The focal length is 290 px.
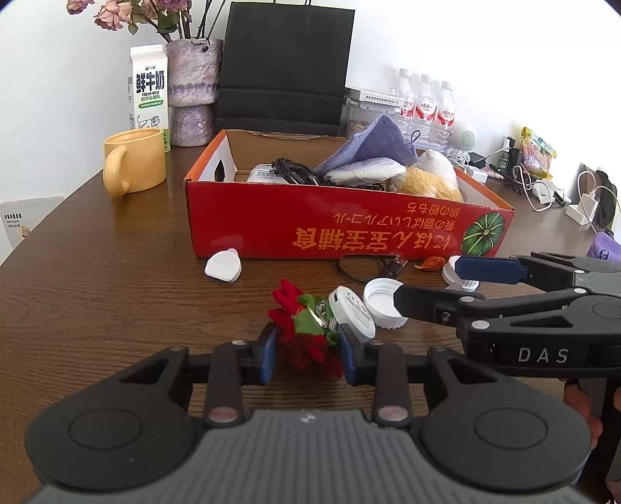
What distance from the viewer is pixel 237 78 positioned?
0.487 metres

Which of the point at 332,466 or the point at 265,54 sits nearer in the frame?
the point at 332,466

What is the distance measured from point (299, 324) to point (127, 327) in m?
0.131

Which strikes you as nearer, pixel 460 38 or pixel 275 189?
pixel 275 189

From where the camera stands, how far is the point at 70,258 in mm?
222

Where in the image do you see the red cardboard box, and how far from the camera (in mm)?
(349,229), 242 mm

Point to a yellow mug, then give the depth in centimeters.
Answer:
[134,165], 32.7 centimeters

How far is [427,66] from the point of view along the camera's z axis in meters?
0.577

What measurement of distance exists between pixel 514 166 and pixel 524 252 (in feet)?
1.762

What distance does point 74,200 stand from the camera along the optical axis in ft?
1.059

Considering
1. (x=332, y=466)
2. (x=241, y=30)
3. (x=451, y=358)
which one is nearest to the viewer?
(x=332, y=466)

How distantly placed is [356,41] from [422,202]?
559 millimetres

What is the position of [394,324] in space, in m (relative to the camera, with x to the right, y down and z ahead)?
(0.061, 0.047, 0.200)

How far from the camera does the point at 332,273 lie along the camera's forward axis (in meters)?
0.250

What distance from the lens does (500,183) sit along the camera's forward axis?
671 millimetres

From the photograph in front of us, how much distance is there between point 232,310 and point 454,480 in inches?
7.28

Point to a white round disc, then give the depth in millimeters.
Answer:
(351,312), 157 millimeters

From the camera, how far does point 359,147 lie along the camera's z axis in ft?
0.952

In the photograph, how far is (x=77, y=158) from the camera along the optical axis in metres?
0.604

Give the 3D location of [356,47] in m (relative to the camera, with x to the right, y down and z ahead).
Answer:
(0.111, -0.504, 0.547)
